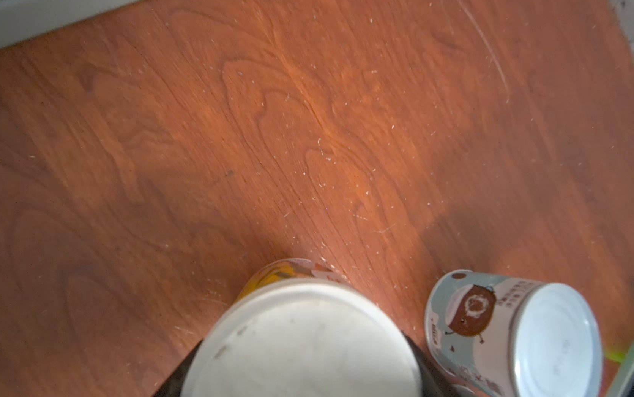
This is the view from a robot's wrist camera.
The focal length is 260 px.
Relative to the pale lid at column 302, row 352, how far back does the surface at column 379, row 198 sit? 0.127 meters.
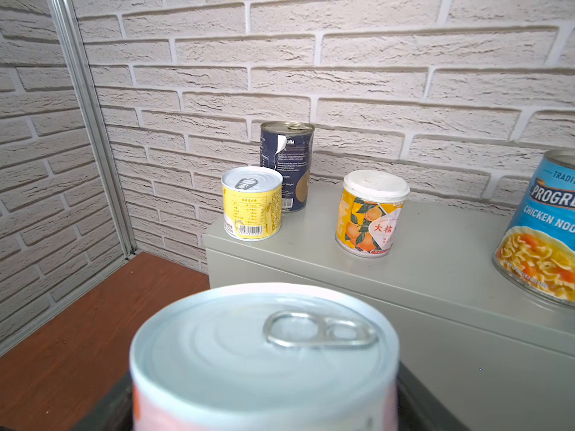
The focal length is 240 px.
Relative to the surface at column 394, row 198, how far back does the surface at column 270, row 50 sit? 0.193 meters.
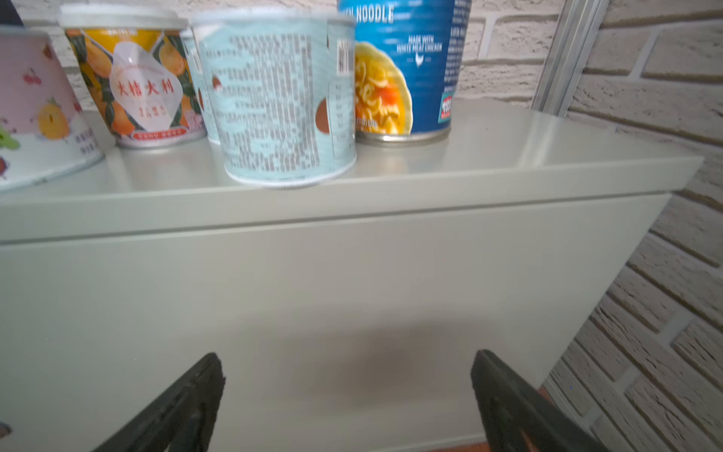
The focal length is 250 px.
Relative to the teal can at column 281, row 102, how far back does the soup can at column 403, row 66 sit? 0.027 meters.
